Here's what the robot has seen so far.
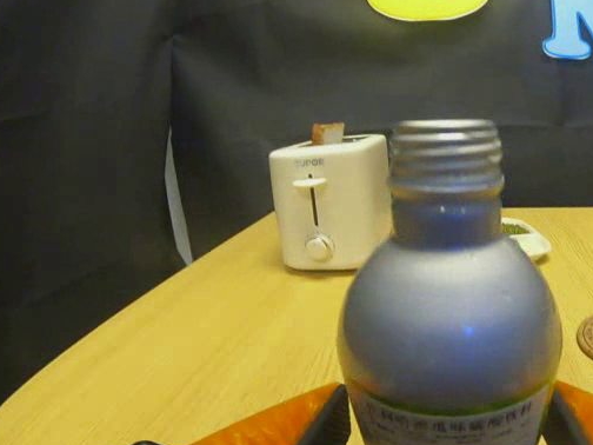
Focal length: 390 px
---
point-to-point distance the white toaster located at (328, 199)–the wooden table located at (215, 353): 21.1 cm
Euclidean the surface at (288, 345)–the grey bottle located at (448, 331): 22.9 cm
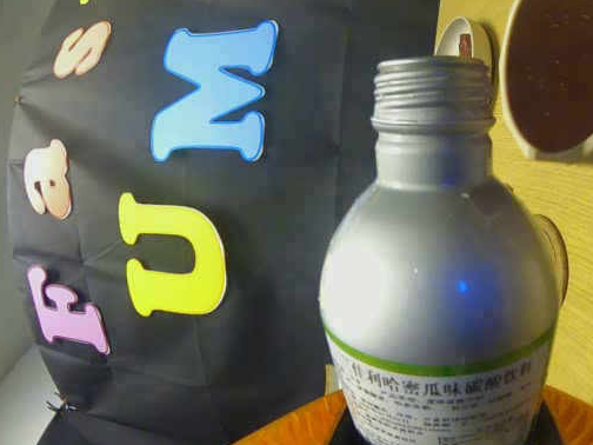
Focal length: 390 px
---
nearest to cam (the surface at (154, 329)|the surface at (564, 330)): the surface at (564, 330)
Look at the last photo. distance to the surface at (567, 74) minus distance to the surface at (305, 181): -65.9 cm
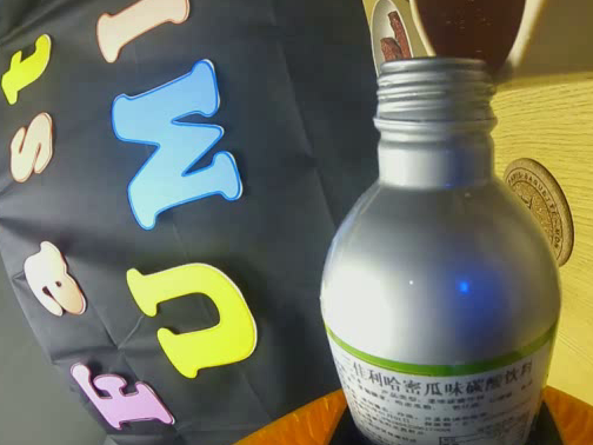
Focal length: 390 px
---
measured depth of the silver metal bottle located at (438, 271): 7.2 cm
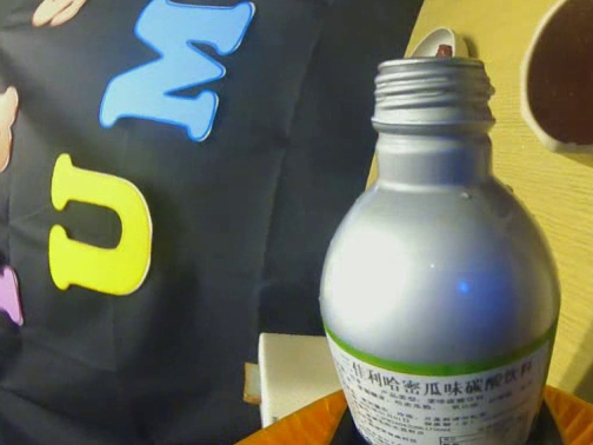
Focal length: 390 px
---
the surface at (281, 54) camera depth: 69.8 cm
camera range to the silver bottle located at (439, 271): 7.1 cm
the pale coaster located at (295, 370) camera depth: 45.2 cm
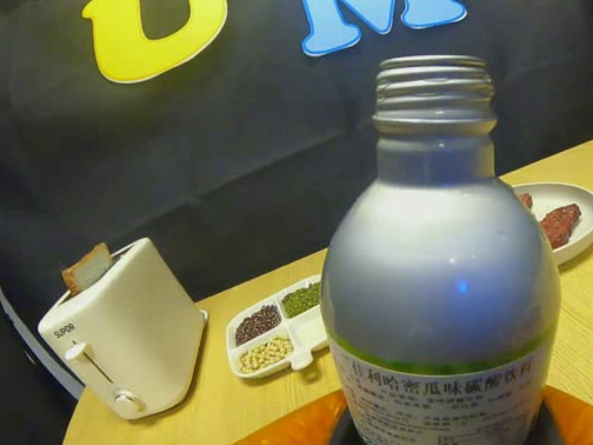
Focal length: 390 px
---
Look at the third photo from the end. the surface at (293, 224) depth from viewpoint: 76.4 cm
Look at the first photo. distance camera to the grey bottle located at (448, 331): 7.7 cm
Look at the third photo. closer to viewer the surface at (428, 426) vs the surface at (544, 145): the surface at (428, 426)
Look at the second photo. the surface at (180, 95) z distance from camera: 78.0 cm
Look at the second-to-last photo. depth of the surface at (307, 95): 71.1 cm
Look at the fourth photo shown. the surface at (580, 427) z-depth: 7.7 cm
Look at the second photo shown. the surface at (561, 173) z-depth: 22.1 cm
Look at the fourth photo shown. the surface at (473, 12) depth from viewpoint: 39.8 cm
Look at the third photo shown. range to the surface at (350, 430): 11.9 cm
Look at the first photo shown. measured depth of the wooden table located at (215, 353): 29.3 cm
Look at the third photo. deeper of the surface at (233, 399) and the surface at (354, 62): the surface at (233, 399)
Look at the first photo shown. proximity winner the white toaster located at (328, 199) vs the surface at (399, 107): the white toaster located at (328, 199)
